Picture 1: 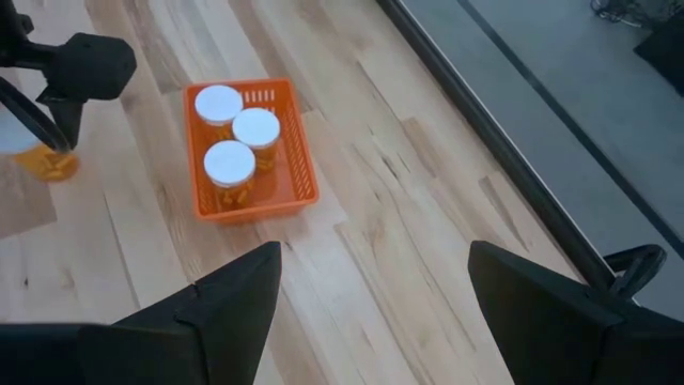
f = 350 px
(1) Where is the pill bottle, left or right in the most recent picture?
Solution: Left.
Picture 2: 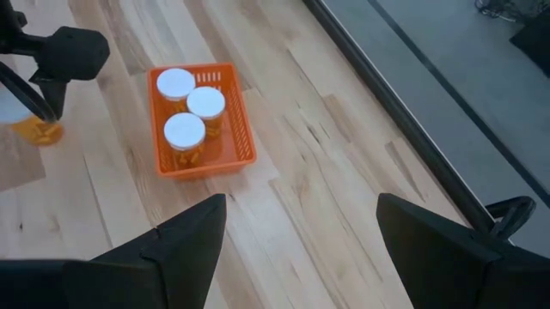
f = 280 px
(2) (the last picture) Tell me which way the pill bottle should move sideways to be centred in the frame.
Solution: Right.
